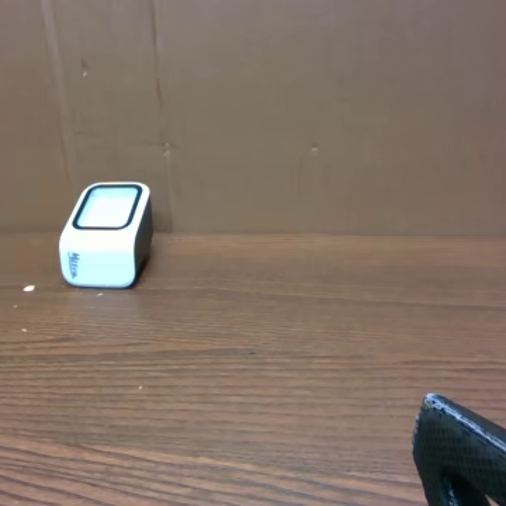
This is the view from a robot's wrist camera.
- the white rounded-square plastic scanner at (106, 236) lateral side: left
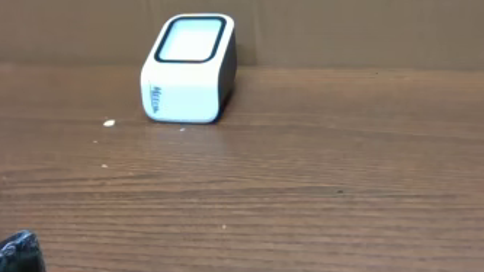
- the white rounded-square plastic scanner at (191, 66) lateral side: left
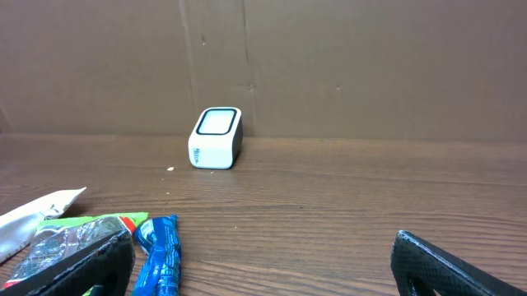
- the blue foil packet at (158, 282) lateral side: left
